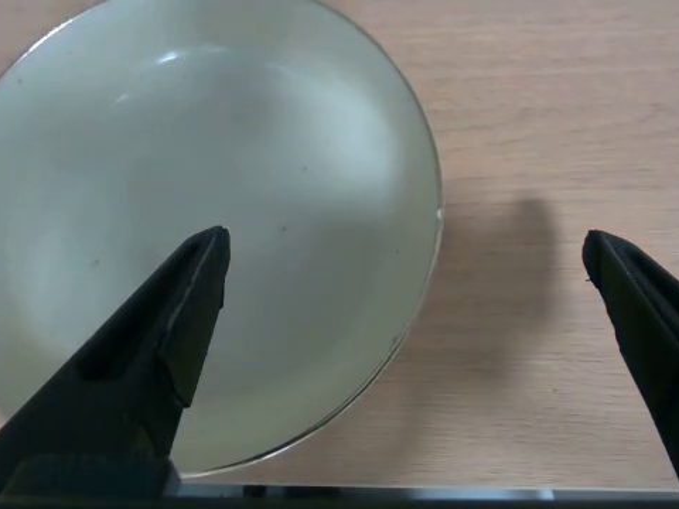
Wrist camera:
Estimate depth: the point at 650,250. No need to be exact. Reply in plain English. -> Around 13 centimetres.
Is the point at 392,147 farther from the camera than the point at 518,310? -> yes
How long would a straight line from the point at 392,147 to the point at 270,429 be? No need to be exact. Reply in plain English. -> Roughly 10 centimetres.
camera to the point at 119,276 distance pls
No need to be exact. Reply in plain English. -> It's about 16 centimetres away.
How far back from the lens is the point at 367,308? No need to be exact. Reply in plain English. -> That's 14 centimetres.
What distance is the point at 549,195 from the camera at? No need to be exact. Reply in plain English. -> That's 14 centimetres.
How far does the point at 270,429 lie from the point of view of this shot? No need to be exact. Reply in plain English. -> That's 13 centimetres.
